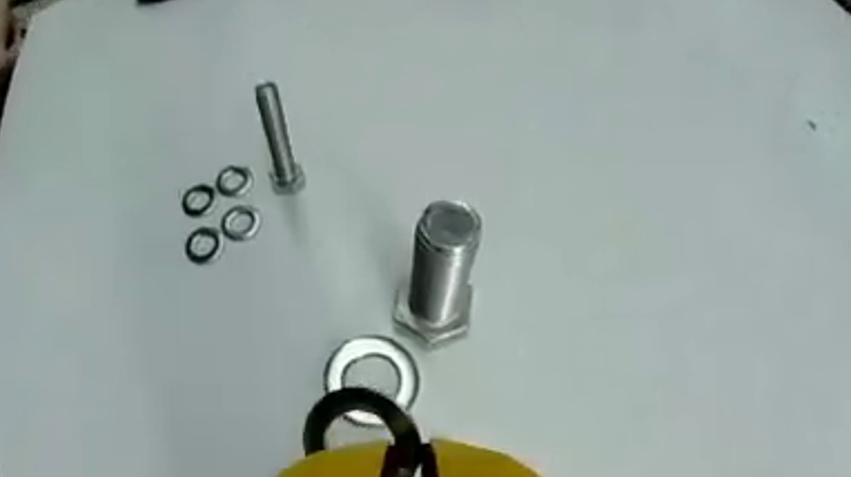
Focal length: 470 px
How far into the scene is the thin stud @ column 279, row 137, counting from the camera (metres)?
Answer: Somewhere near 0.196 metres.
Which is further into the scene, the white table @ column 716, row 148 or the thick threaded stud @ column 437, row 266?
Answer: The farther one is the white table.
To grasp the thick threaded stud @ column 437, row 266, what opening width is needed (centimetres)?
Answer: Best guess: 1.9 centimetres.
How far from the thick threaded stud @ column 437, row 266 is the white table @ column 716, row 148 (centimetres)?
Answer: I get 23.7 centimetres.
